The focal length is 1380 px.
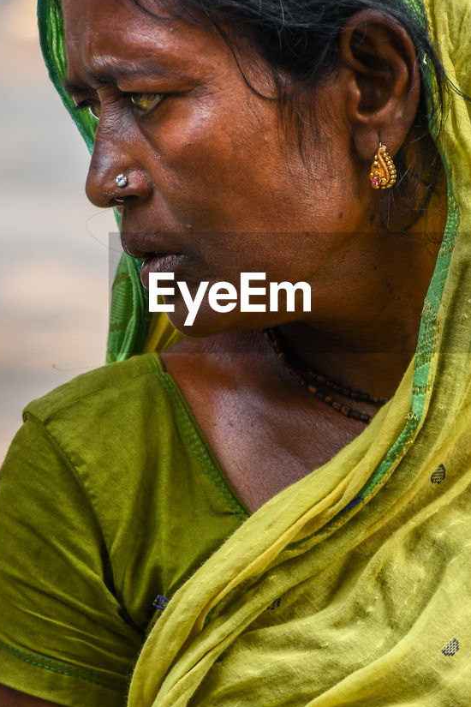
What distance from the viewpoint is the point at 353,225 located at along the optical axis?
1.51 metres

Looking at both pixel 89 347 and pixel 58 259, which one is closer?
pixel 89 347

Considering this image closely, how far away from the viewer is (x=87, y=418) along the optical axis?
1541 millimetres

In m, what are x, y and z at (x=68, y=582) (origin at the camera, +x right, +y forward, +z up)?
(-0.18, 1.51, -0.25)

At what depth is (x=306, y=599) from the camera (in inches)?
59.3

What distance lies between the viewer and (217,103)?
55.4 inches

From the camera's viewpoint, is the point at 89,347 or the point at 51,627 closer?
the point at 51,627

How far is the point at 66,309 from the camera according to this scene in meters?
5.92

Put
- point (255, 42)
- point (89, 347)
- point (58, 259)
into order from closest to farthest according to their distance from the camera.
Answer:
point (255, 42) → point (89, 347) → point (58, 259)

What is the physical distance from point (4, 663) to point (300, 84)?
0.71 meters

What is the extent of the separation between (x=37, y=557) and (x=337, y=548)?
0.33 metres

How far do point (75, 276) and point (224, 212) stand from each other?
193 inches

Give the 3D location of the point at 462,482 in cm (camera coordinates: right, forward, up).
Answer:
(25, 153, -14)

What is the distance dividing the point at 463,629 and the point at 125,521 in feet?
1.23

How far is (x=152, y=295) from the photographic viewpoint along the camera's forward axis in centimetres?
154

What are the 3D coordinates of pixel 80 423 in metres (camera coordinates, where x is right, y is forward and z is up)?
(-0.17, 1.53, -0.08)

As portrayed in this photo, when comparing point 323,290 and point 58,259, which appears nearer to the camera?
point 323,290

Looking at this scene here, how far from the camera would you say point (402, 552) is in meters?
1.51

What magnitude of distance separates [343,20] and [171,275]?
33cm

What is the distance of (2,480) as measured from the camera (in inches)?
60.9

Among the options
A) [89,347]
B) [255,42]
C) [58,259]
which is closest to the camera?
[255,42]

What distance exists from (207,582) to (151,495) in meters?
0.13

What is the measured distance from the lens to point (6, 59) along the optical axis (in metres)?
9.37
